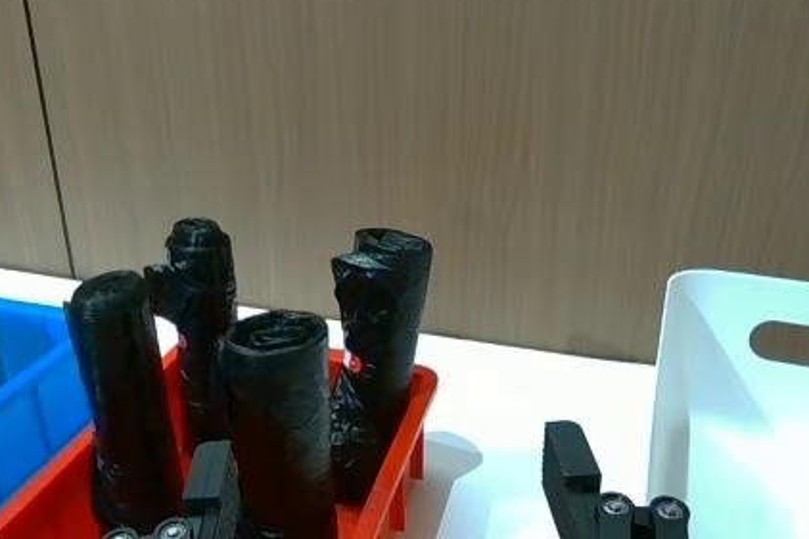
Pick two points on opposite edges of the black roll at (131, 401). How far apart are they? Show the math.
True size ≈ 3.7 cm
Opposite edges: (90, 407), (166, 397)
Size in pixels = √((166 − 90)² + (407 − 397)²) = 77 px
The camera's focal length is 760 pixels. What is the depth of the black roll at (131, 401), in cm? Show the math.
Distance = focal length × true size ÷ size in pixels = 760 × 3.7 ÷ 77 = 36.5 cm
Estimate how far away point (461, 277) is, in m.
0.635
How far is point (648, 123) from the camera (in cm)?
54.5
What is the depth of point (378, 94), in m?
0.599
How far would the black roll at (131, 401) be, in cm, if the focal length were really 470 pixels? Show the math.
Distance = focal length × true size ÷ size in pixels = 470 × 3.7 ÷ 77 = 22.6 cm
